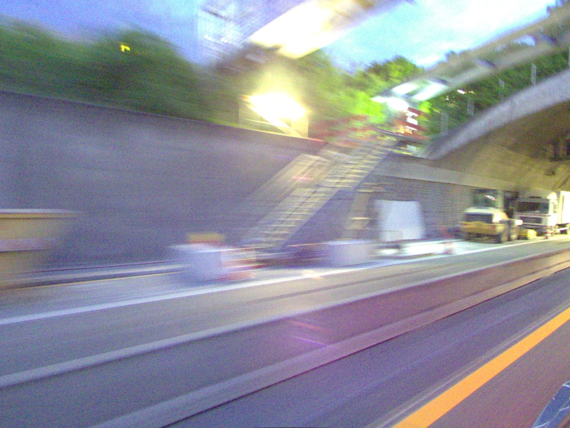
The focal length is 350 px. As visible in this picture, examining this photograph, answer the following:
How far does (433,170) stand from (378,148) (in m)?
7.20

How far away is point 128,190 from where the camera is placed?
9.38 metres

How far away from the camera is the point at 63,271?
775 cm

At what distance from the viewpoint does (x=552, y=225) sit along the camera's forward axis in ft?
76.2

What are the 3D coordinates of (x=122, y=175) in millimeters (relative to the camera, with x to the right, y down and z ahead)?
(-4230, -966, 9232)

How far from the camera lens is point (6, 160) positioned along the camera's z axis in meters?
7.73

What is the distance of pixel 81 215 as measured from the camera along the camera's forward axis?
28.4 feet

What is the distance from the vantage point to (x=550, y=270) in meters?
8.44

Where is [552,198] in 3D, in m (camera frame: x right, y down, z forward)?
(17.82, -1.01, 23.30)

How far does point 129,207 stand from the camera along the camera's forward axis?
937 cm

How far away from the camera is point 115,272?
7.77m

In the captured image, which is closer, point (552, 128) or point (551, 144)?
point (552, 128)

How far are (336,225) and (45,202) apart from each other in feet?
31.8

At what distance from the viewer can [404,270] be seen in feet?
29.1

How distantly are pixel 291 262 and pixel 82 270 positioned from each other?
513cm

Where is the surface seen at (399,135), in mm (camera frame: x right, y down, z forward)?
(4033, -2641, 12331)

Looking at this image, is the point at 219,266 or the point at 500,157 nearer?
the point at 219,266

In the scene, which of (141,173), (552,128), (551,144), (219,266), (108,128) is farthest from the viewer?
(551,144)

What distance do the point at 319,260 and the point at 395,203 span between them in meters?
7.75

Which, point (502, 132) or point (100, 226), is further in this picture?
point (502, 132)

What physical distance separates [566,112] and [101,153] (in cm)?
2516

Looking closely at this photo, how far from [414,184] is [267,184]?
954cm

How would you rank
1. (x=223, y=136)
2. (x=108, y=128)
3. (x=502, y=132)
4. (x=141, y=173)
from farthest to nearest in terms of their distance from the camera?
(x=502, y=132)
(x=223, y=136)
(x=141, y=173)
(x=108, y=128)
